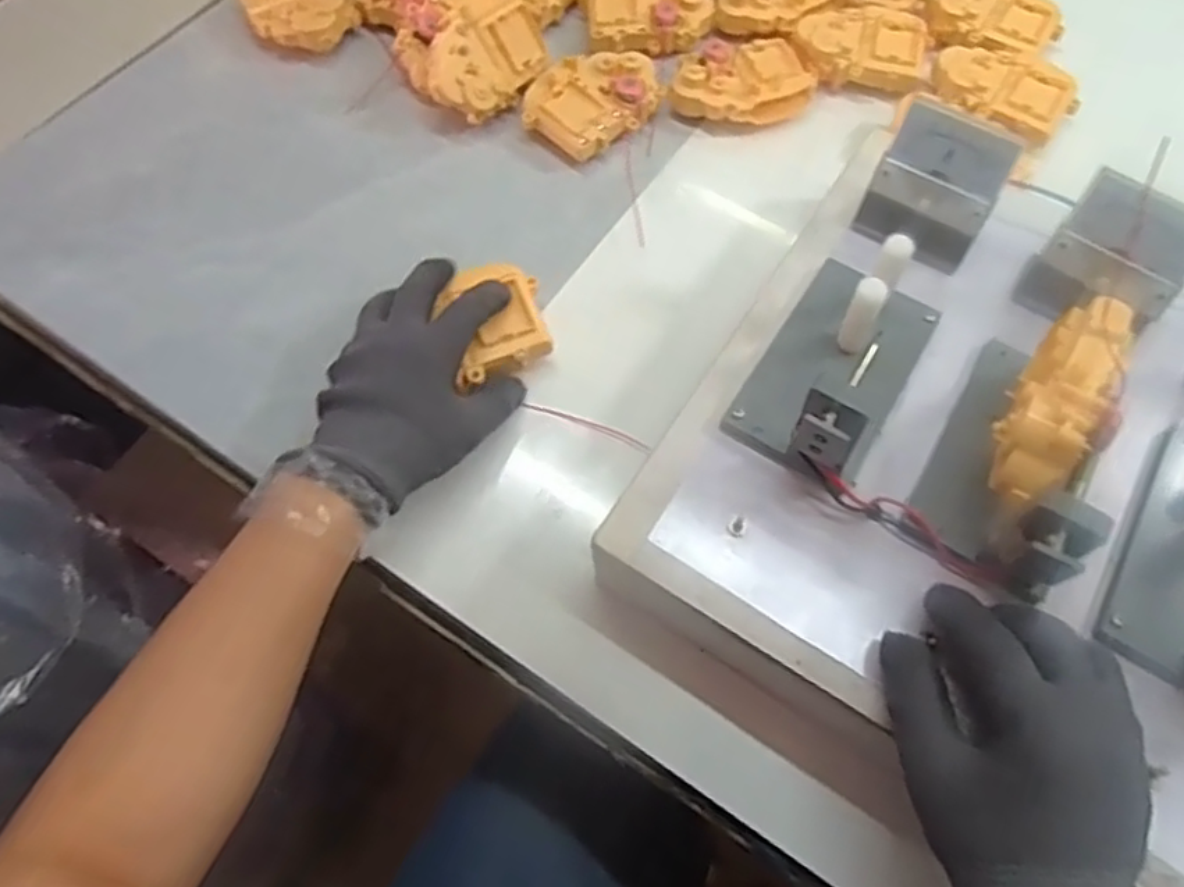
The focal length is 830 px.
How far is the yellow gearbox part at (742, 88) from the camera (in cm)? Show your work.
Edges: (669, 85), (818, 86)
Physical span ≈ 10.9 cm
Span in the image = √((818 - 669)² + (86 - 85)²) = 149 px
Distance = focal length · physical span / span in the image = 830 · 10.9 / 149 = 60.7 cm
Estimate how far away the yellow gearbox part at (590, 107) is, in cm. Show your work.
Edges: (521, 107), (658, 107)
Physical span ≈ 10.0 cm
Span in the image = 658 - 521 = 137 px
Distance = focal length · physical span / span in the image = 830 · 10.0 / 137 = 60.6 cm
